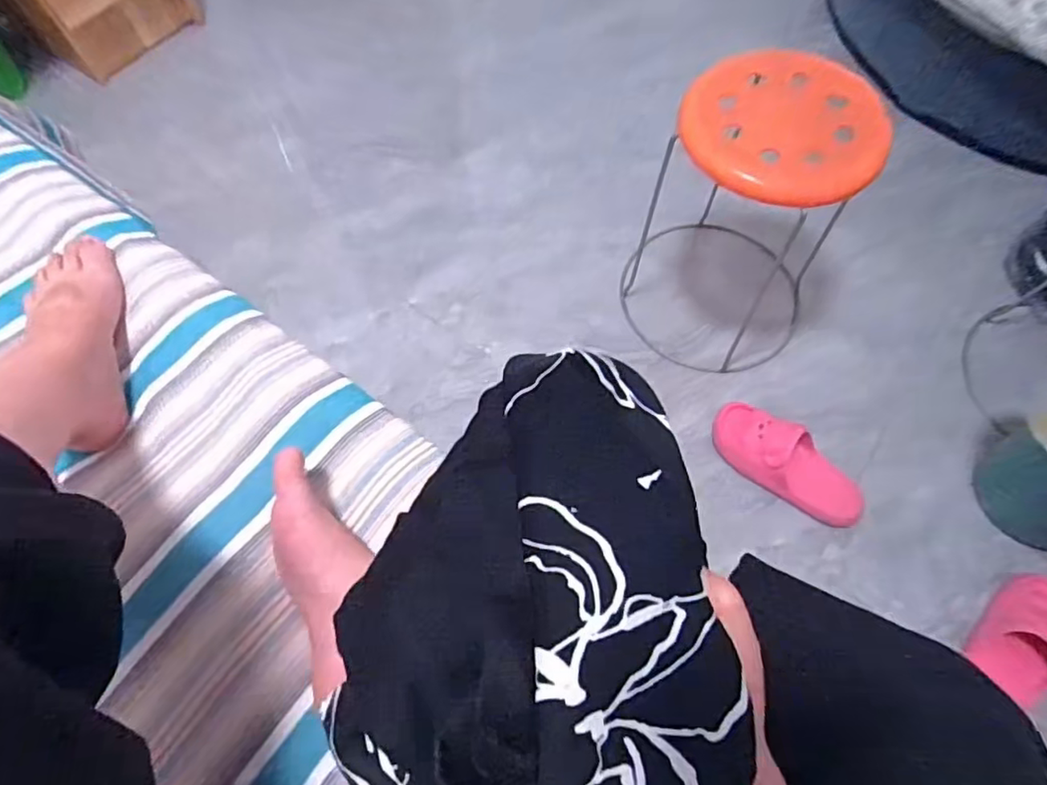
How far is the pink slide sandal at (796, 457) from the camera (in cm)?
102.0
